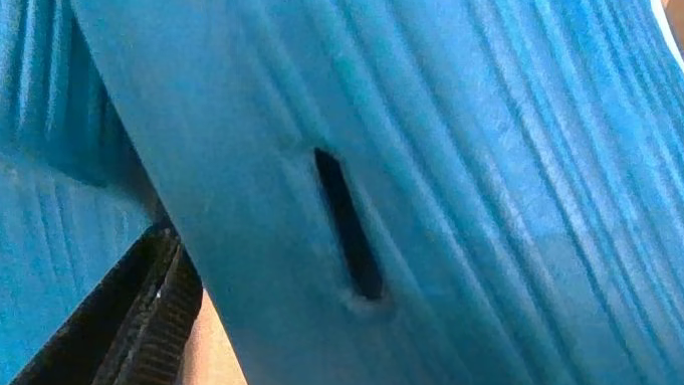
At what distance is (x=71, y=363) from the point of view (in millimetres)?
84

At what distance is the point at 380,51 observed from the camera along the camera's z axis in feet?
0.22

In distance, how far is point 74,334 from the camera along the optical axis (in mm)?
87

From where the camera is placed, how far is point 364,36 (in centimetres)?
6.7

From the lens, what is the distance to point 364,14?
0.07 metres

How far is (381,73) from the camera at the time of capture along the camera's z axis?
0.216ft

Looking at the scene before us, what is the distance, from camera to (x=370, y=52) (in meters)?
0.07

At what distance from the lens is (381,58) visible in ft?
0.22
